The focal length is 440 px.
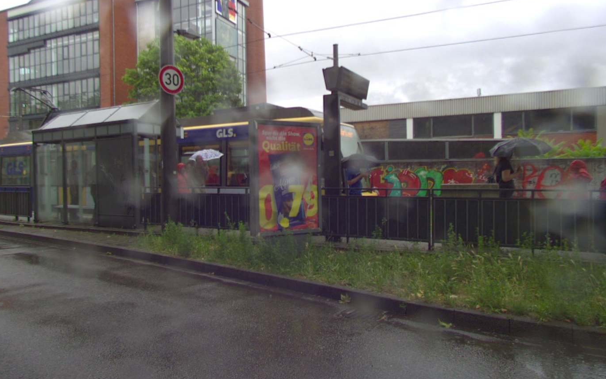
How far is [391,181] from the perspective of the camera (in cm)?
1726

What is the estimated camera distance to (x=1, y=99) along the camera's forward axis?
41495 millimetres

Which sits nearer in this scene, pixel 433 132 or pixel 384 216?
pixel 384 216

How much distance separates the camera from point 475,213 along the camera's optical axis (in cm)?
712

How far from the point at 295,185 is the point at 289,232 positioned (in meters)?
1.02

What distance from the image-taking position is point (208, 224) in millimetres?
9268

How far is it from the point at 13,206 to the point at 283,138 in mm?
10107

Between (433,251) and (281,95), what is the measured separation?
3408 mm

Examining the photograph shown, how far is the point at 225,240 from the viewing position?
7573 millimetres

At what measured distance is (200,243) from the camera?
824 centimetres

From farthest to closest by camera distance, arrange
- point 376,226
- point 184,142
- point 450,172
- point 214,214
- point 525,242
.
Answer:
1. point 450,172
2. point 184,142
3. point 214,214
4. point 376,226
5. point 525,242

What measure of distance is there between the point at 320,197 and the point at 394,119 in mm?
17076

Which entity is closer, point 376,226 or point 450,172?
point 376,226

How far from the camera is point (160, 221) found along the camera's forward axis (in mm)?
9803

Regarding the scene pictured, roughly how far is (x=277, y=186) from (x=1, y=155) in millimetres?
16026

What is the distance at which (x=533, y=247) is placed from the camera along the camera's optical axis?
6.14 m

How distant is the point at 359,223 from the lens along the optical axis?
7875mm

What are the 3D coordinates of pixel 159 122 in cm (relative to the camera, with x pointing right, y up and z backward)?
(-363, 165, -1089)

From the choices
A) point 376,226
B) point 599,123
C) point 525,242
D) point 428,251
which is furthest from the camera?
point 599,123

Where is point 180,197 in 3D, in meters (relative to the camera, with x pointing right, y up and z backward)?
(-2.69, -0.16, -9.55)

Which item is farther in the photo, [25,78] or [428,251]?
[25,78]

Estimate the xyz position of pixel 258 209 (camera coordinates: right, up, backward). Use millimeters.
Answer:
(-714, -317, -7086)

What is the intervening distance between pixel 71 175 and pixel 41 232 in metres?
1.99
